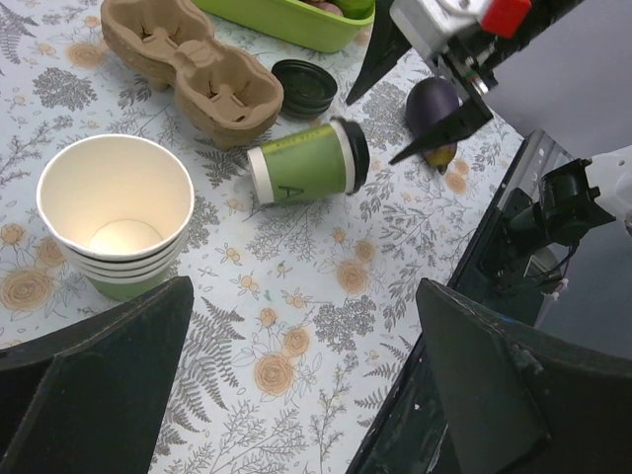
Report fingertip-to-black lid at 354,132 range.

29.6 cm

